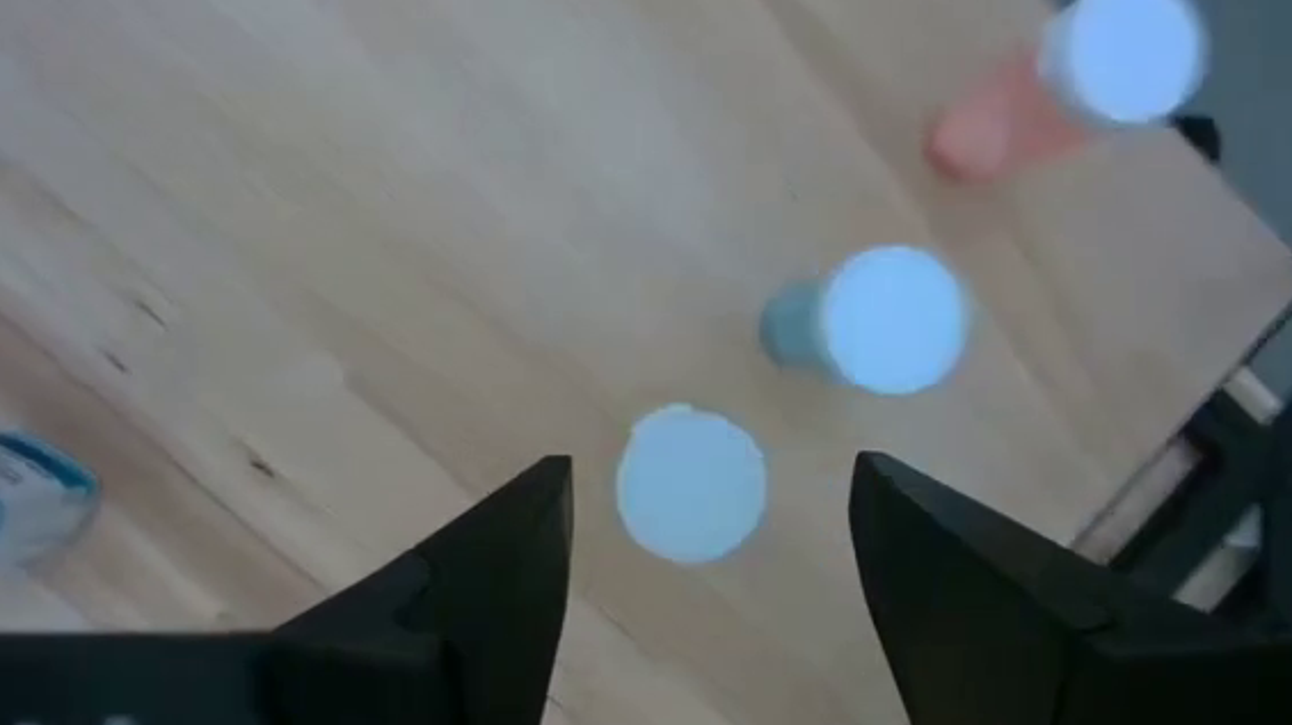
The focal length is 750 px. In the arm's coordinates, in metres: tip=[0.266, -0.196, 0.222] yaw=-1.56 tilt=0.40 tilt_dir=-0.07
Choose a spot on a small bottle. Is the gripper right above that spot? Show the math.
Small bottle: pixel (3, 495)
Spot straight below the gripper: (703, 476)
Offset right in the picture ≈ -0.244 m
Offset up in the picture ≈ -0.025 m
Picture right, in the arm's axes = (cos(yaw), sin(yaw)) = (cos(-1.56), sin(-1.56)) = (0.011, -1.000)
Picture up, in the arm's axes = (-sin(yaw), cos(yaw)) = (1.000, 0.011)
Move = offset right × picture right + offset up × picture up = -0.244 × (0.011, -1.000) + (-0.025) × (1.000, 0.011) = (-0.028, 0.244) m
Target = tip + move = (0.266, -0.196) + (-0.028, 0.244) = (0.238, 0.048) m
Distance to move = √((-0.028)² + 0.244²) = 0.246 m
Lined up (within 0.02 m)? 0.246 ≥ 0.02, so no
